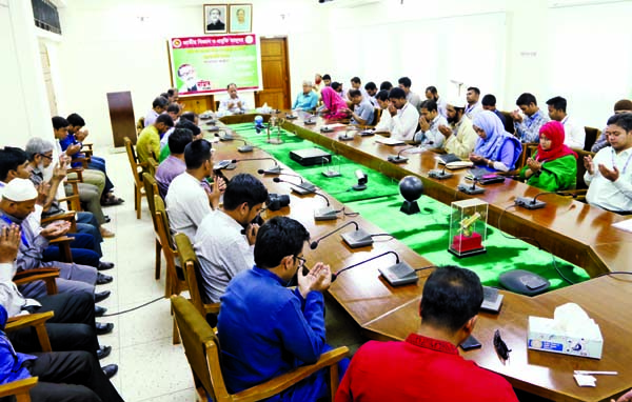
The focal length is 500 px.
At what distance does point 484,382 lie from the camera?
114cm

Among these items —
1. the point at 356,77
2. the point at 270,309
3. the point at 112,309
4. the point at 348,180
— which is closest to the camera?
the point at 270,309

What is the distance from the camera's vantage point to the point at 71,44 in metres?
8.74

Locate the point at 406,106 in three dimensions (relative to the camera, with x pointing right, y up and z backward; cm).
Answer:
(100, 105, -550)

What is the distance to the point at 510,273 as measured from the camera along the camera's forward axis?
2115 millimetres

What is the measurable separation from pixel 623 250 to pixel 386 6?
7.14 m

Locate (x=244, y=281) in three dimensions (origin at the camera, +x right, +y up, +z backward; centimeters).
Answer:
(-23, -27, -163)

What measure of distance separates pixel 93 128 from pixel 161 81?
1.55m

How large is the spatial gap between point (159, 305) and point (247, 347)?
1.88 metres

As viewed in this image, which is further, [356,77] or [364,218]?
[356,77]

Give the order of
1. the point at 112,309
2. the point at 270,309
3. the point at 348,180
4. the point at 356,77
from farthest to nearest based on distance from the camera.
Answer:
the point at 356,77, the point at 348,180, the point at 112,309, the point at 270,309

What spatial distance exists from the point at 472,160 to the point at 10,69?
12.4 feet

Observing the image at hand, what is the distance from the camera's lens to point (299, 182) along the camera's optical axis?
359cm

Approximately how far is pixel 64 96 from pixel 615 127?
8757mm

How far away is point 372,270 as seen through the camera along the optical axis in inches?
84.7

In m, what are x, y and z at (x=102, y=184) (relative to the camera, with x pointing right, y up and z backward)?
(-2.15, 0.16, -5.00)

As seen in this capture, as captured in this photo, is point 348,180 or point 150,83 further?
point 150,83

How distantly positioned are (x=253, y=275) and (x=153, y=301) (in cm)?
193

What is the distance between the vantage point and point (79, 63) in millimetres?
8898

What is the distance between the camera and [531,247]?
8.11 feet

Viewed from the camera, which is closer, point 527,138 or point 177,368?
point 177,368

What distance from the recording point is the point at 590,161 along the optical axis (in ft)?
10.4

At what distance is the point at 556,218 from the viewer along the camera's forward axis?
2676 millimetres
